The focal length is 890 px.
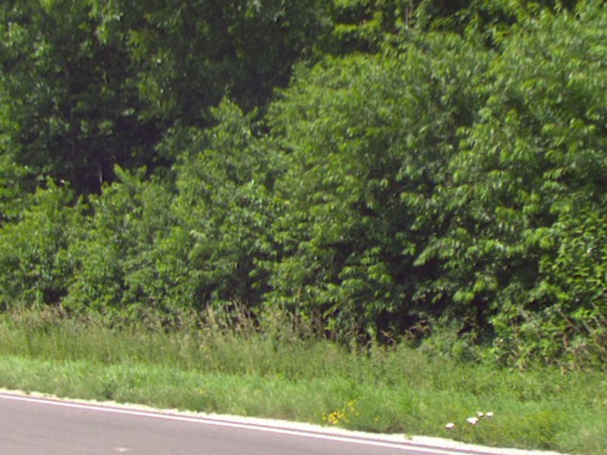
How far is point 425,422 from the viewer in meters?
9.36

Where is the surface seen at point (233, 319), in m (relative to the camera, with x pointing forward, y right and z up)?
(13.74, -1.08, -1.38)

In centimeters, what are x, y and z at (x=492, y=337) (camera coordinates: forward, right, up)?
(1352, 271, -159)

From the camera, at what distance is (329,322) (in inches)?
615

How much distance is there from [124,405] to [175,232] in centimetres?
571

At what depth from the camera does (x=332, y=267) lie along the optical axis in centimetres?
1465

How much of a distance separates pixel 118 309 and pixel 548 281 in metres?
8.48

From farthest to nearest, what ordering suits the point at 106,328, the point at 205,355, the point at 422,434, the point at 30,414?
the point at 106,328
the point at 205,355
the point at 30,414
the point at 422,434

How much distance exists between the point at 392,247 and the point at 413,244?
421 mm

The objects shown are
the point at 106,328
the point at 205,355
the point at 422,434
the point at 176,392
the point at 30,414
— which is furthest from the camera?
the point at 106,328

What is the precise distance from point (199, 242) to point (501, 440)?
7946 mm

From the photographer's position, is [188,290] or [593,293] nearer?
[593,293]

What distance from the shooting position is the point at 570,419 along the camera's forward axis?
359 inches

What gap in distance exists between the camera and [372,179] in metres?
14.1

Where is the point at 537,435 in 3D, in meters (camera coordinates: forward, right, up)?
(8.63, 2.14, -1.90)

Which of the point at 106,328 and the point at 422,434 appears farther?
the point at 106,328

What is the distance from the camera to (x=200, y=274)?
16.5 metres

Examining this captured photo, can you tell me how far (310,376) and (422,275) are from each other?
3065 millimetres

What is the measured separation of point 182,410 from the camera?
10766 mm

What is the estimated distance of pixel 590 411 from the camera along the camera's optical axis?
1001 centimetres

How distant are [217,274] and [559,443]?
9086 millimetres

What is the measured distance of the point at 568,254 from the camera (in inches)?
480

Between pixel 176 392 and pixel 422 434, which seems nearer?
pixel 422 434
